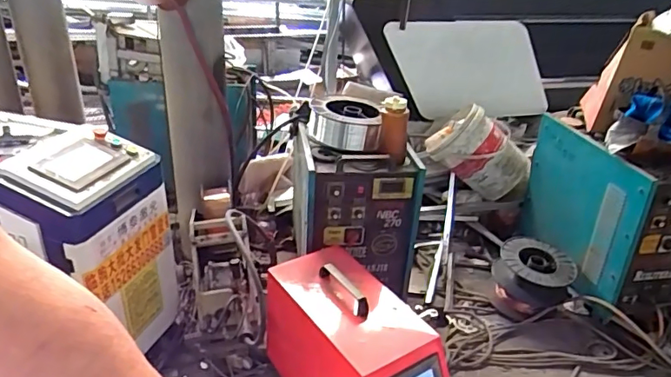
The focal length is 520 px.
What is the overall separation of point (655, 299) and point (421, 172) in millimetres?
928

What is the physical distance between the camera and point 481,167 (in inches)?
89.54

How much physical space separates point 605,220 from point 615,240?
7.1cm

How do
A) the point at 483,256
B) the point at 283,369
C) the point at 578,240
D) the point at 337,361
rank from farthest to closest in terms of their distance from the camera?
the point at 483,256 → the point at 578,240 → the point at 283,369 → the point at 337,361

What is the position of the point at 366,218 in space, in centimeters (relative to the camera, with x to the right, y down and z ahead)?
(9.7, 9.5, 166.1)

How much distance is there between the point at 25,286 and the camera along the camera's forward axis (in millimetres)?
211

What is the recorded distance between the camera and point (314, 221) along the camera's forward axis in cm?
165.9

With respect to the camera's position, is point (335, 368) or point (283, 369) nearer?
point (335, 368)

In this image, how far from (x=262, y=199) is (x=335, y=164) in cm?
87.3

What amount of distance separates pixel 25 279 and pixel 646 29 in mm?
1908

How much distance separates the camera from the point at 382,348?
1.314 metres

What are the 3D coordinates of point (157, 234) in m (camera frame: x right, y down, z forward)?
(-0.524, 0.134, 1.524)

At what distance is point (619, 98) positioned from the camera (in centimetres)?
176.0

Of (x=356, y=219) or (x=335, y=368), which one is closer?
(x=335, y=368)

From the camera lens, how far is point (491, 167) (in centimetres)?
224.5

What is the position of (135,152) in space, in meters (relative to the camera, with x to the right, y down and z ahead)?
(-0.557, -0.100, 1.433)

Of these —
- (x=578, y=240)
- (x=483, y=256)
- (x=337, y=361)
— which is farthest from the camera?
(x=483, y=256)

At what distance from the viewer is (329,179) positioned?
1.565m

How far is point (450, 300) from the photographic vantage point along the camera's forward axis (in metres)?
1.977

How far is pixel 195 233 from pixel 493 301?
1108 millimetres

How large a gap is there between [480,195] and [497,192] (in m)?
0.076

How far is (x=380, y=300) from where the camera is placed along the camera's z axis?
1.450 metres

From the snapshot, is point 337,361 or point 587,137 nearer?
point 337,361
